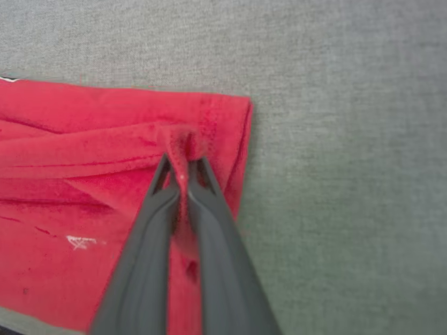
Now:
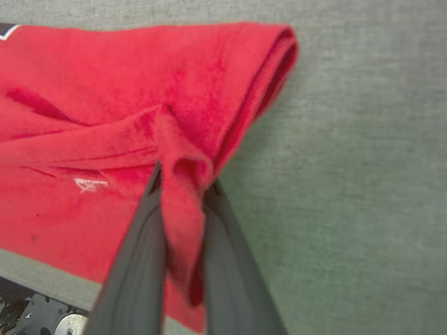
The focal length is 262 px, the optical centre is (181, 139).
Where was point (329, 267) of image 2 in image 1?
[296, 297]
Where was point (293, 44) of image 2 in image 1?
[247, 104]
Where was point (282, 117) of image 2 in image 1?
[245, 164]
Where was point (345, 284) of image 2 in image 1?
[312, 313]
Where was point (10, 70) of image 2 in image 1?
[11, 128]
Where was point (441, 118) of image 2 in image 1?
[376, 160]
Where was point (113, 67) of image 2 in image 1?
[101, 125]
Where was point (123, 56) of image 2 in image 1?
[109, 115]
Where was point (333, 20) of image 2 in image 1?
[280, 82]
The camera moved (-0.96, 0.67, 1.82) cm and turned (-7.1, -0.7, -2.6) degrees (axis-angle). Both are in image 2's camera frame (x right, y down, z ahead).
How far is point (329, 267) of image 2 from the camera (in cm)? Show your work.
In image 1: (296, 297)
Lens distortion: too large to triangulate
Estimated depth ≈ 10.1 cm
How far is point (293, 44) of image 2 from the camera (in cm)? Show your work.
In image 1: (247, 104)
Lens distortion: small
Corrected for the turn = (247, 104) rotated by (7.1, 0.7, 2.6) degrees = (254, 73)
Shift in x = 254 − 293 = -39 px
Pixels from centre = 254 − 181 = 73 px
Depth = (focal length × move right − pixels from centre × move ahead) ÷ shift = (262 × (-0.96) − 73 × 1.82) ÷ (-39) = (-251.52 − 132.86) ÷ (-39) = -384.38 ÷ (-39) = 9.9 cm
